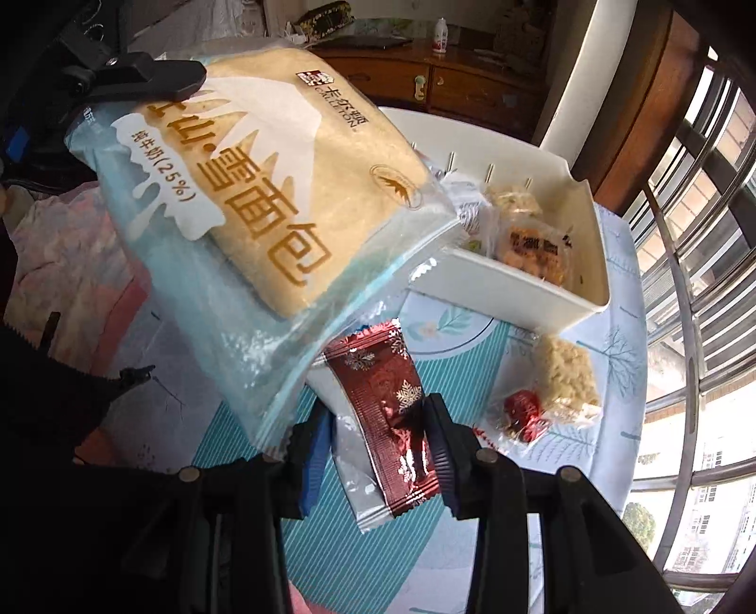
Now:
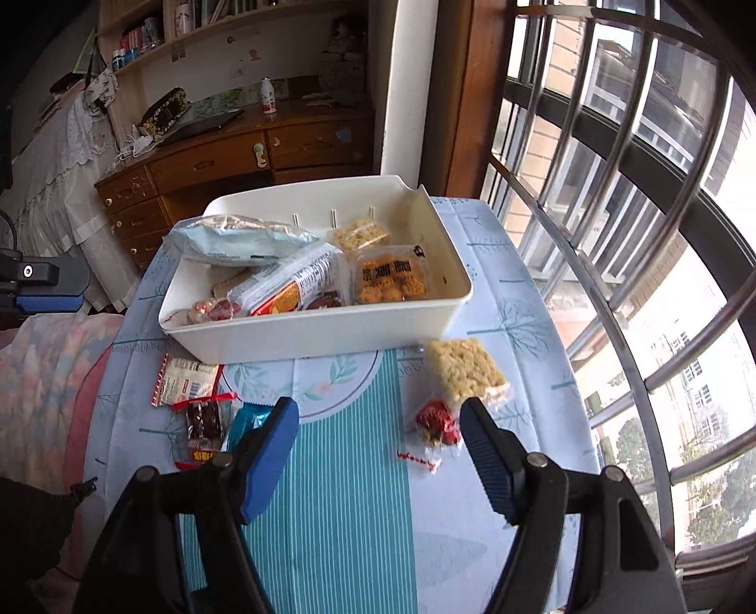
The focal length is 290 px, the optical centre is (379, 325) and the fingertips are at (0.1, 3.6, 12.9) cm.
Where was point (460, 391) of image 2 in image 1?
[561, 394]
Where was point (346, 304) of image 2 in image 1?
[488, 258]
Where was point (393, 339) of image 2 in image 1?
[515, 313]
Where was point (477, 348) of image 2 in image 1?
[585, 361]
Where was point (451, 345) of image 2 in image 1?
[564, 346]
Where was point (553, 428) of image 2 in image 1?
[605, 471]
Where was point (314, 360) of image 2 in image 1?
[429, 299]
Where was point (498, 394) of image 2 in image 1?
[590, 414]
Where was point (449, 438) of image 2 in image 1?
[526, 435]
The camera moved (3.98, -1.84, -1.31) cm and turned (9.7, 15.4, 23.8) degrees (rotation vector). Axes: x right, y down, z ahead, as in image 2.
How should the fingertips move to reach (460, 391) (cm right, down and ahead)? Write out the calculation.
Same point in image 1: (561, 394)
Lens distortion: too large to triangulate
Depth by eye ≈ 23.5 cm
Right of the camera ≈ 6.9 cm
Down from the camera ≈ 5.6 cm
From the fingertips = (right, down, depth) − fingertips = (6.9, 5.6, 23.5) − (0.1, 3.6, 12.9) = (6.8, 2.0, 10.6) cm
Would closing now pinch that exact spot? no
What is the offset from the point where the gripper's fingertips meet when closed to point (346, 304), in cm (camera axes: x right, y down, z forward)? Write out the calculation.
Same point in image 1: (488, 258)
Lens distortion: too large to triangulate
Depth by eye ≈ 30.4 cm
Right of the camera = (x − centre x) × depth ÷ focal length = (346 − 379) × 30.4 ÷ 290 = -3.5 cm
Down from the camera = (y − centre y) × depth ÷ focal length = (304 − 325) × 30.4 ÷ 290 = -2.2 cm
From the fingertips = (right, down, depth) − fingertips = (-3.5, -2.2, 30.4) − (0.1, 3.6, 12.9) = (-3.6, -5.8, 17.5) cm
Would closing now pinch that exact spot? no
